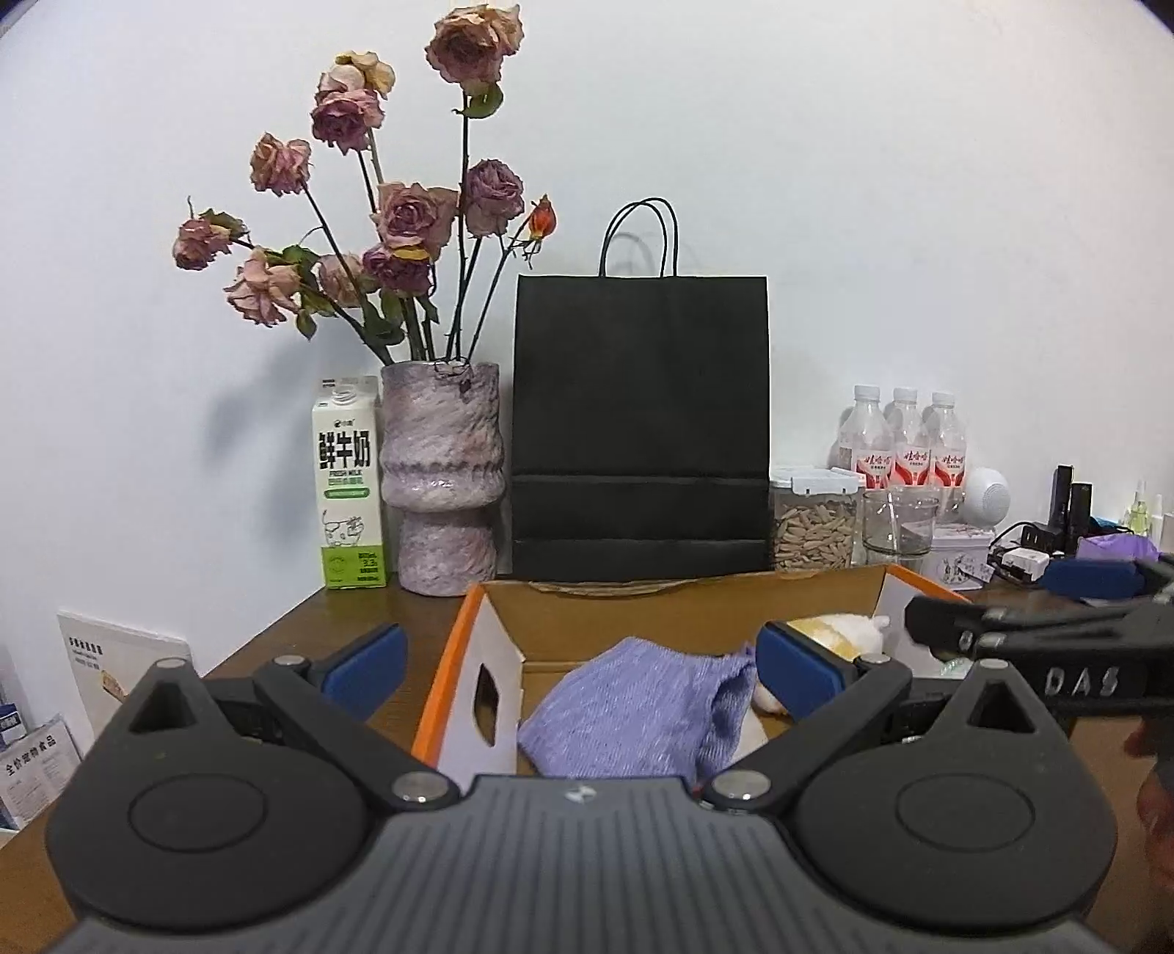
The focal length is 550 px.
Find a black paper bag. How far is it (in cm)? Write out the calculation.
Pixel: (639, 434)
Edges: (513, 391), (768, 389)
Size in pixels = sqrt((768 - 513)**2 + (391 - 389)**2) = 255 px
True size ~ 25.2 cm
Depth = focal length * true size / size in pixels = 550 * 25.2 / 255 = 54.4 cm
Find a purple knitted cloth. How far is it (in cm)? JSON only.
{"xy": [639, 712], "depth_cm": 25.7}
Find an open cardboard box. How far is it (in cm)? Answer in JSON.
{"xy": [470, 661], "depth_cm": 28.3}
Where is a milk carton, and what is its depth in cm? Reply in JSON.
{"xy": [349, 485], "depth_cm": 56.1}
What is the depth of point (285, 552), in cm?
67.9
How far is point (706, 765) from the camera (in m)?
0.187
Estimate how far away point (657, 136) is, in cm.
58.4
